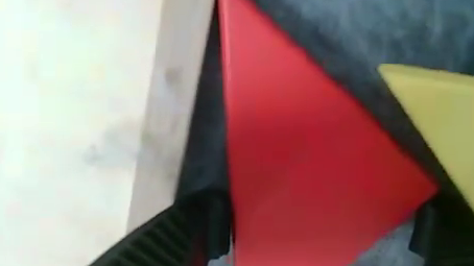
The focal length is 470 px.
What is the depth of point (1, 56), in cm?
10.2
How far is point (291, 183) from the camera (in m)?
0.109
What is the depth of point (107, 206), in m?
0.116
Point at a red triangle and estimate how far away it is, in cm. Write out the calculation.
Location: (322, 182)
Edge pixels: (228, 164), (405, 154)
Size in the image = √((405 − 228)² + (164 − 154)²) = 177 px
Real size ≈ 3.9 cm
Distance from the camera = focal length × real size ÷ size in the image = 470 × 3.9 ÷ 177 = 10.4 cm
